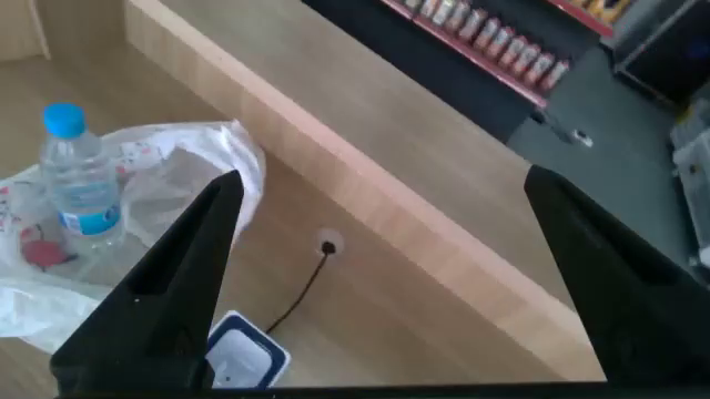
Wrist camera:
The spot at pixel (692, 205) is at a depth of 2.360 metres.
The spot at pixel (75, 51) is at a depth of 0.607 metres.
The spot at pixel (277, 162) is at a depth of 0.640 metres.
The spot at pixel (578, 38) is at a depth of 1.637 metres.
